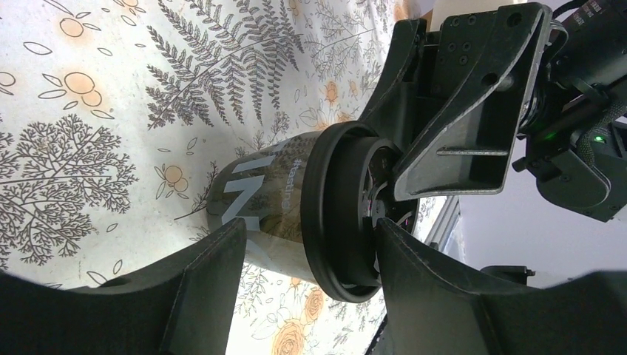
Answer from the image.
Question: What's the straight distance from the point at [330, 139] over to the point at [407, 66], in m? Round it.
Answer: 0.10

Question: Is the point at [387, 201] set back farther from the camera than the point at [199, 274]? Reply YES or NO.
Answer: YES

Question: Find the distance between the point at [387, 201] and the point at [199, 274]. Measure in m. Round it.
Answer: 0.10

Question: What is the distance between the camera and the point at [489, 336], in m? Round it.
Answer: 0.06

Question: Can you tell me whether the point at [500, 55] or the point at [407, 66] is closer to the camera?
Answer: point at [500, 55]

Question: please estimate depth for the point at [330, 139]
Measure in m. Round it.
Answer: 0.15

